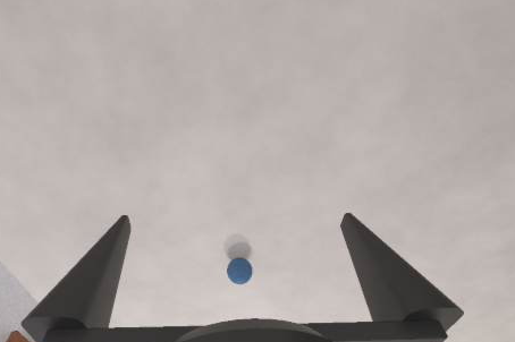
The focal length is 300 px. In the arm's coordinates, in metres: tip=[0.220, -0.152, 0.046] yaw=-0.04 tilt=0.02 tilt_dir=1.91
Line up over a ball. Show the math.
Ball: pixel (239, 271)
Going straight down, the gripper lands at: (231, 127)
Error right in the picture ≈ 0.011 m
Error up in the picture ≈ -0.154 m
Picture right, in the arm's axes = (cos(yaw), sin(yaw)) = (cos(-0.04), sin(-0.04)) = (0.999, -0.040)
Picture up, in the arm's axes = (-sin(yaw), cos(yaw)) = (0.040, 0.999)
Move = error right × picture right + error up × picture up = 0.011 × (0.999, -0.040) + (-0.154) × (0.040, 0.999) = (0.005, -0.154) m
Target = tip + move = (0.220, -0.152) + (0.005, -0.154) = (0.225, -0.306) m
Length of the move = √(0.005² + (-0.154)²) = 0.154 m
Already lined up (within 0.02 m)? 0.154 ≥ 0.02, so no
